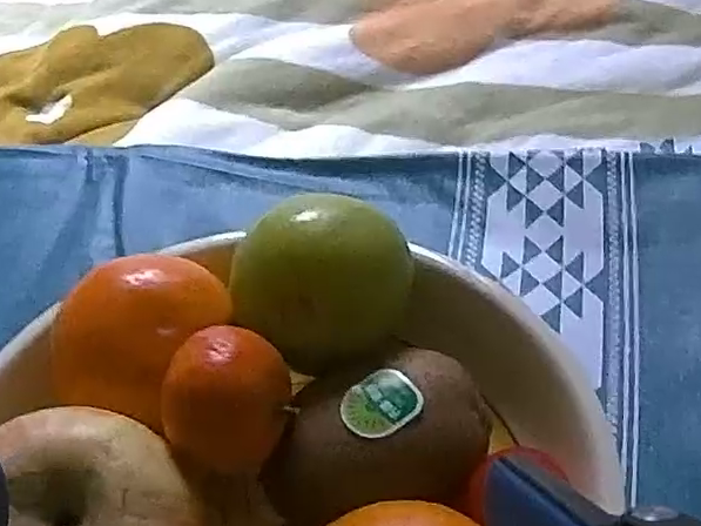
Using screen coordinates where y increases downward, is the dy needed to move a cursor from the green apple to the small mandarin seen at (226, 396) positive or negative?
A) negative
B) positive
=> B
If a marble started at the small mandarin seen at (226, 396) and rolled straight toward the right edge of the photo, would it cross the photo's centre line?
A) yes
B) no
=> A
